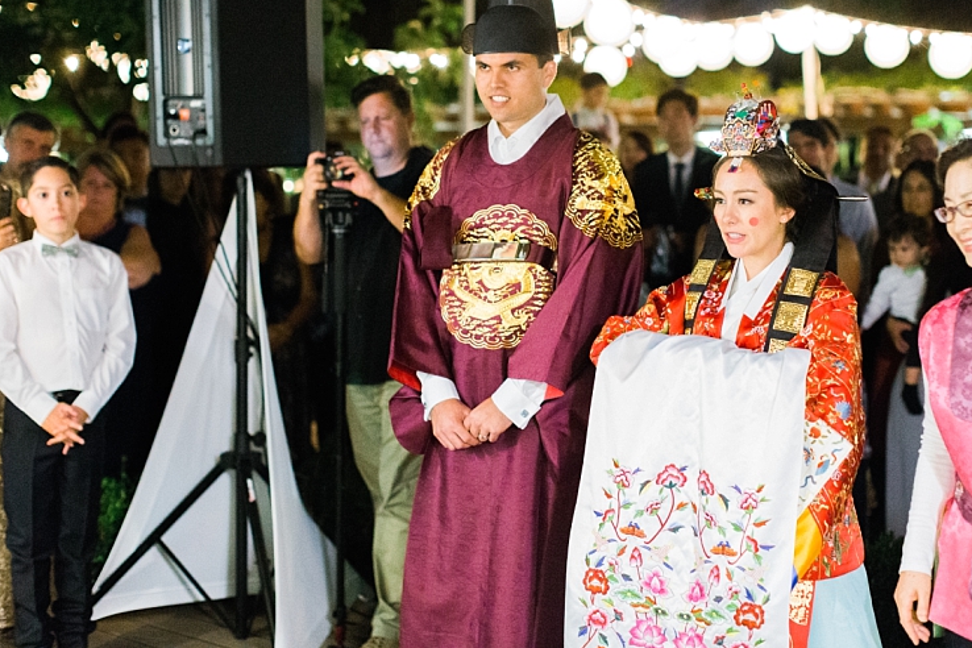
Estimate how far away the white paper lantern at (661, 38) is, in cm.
637.9
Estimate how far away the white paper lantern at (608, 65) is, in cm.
707.0
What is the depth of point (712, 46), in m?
6.438
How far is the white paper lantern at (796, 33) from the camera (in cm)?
642.6
